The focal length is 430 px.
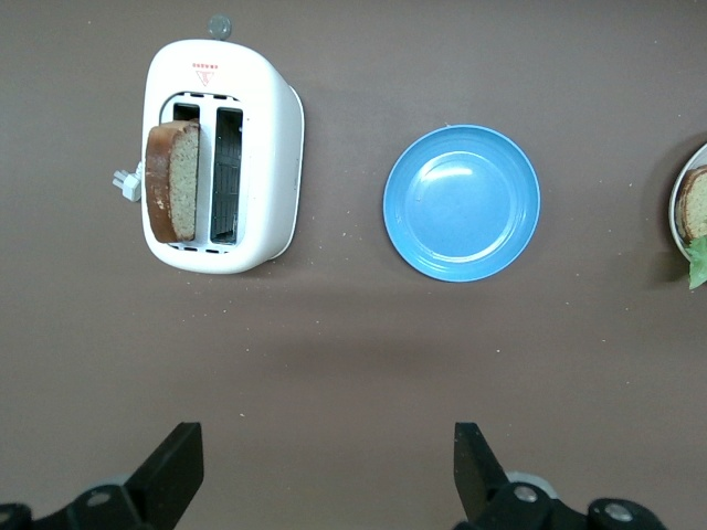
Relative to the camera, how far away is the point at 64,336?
2.010 feet

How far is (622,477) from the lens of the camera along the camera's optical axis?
630 mm

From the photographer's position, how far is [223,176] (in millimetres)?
447

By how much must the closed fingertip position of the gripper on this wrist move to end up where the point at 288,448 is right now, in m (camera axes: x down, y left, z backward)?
(0.204, 0.091, -0.470)

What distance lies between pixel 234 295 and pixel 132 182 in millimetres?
196

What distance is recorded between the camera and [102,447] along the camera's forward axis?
641 millimetres

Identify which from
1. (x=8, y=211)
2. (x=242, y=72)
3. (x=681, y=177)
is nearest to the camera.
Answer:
(x=242, y=72)

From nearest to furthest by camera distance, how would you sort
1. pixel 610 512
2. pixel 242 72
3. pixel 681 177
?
pixel 610 512, pixel 242 72, pixel 681 177

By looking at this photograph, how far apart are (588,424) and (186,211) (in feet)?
2.00

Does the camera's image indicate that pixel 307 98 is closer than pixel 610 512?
No

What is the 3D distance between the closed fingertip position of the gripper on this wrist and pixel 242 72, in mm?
350

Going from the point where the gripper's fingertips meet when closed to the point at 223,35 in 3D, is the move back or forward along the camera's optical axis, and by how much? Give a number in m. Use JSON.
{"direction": "forward", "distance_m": 0.245}

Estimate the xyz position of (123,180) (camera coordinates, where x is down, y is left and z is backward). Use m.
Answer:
(-0.116, 0.304, -0.551)

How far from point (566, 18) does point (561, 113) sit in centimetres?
11.3

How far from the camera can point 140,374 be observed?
62.0 cm

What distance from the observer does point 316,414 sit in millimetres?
624

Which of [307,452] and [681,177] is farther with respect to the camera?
[307,452]

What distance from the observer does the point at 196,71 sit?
0.39 metres

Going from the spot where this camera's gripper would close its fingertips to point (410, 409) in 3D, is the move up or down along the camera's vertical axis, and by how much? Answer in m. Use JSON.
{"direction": "down", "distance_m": 0.139}

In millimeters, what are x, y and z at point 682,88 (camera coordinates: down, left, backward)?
(-230, -411, -538)

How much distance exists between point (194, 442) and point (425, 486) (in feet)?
1.92

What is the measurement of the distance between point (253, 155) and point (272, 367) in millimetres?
325

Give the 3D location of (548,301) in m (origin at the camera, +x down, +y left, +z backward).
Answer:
(0.044, -0.264, -0.589)

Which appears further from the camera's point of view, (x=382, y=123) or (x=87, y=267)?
(x=87, y=267)

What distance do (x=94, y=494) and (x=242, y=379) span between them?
53.5cm

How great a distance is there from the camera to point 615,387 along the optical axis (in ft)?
1.99

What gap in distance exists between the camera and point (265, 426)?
2.063 feet
